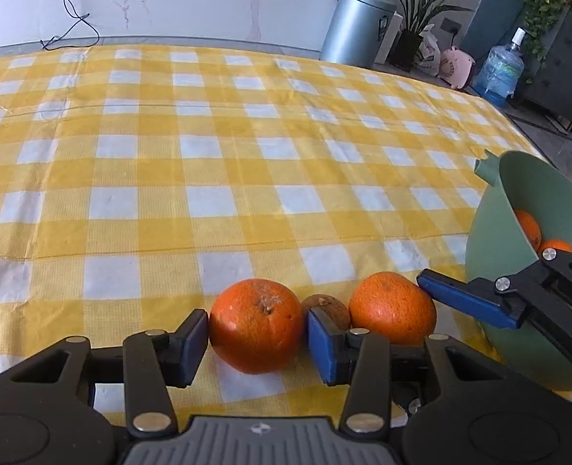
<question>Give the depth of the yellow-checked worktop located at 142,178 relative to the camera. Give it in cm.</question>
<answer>22.7 cm</answer>
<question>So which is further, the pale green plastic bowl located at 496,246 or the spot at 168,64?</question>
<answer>the spot at 168,64</answer>
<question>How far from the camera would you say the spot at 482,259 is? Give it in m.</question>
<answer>0.205 m</answer>
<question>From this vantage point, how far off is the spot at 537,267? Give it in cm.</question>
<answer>14.0 cm</answer>
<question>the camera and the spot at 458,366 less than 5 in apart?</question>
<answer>yes</answer>
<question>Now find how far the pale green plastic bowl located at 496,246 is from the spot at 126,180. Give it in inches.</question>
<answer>9.4 in</answer>
